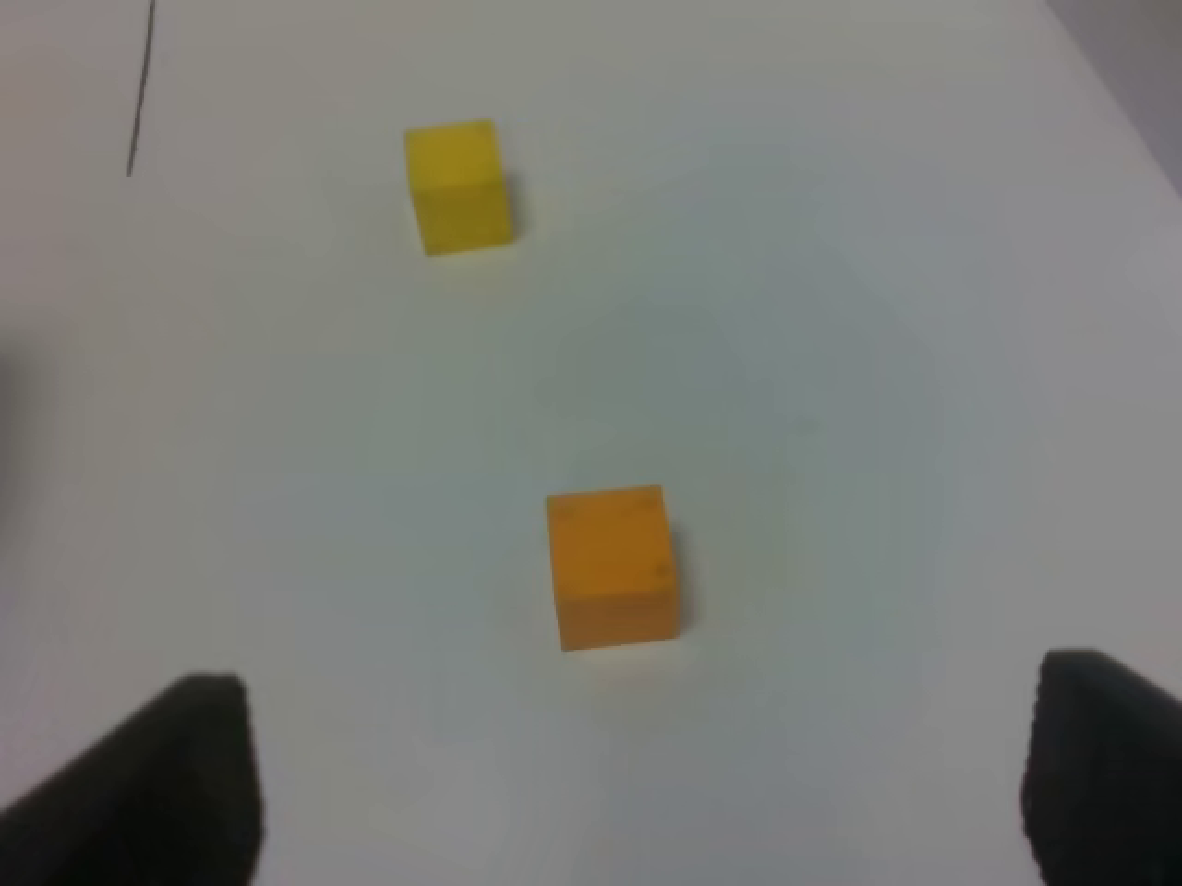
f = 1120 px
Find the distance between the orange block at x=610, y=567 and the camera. 35.8 cm.
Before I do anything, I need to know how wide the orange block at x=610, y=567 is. 4.0 cm.
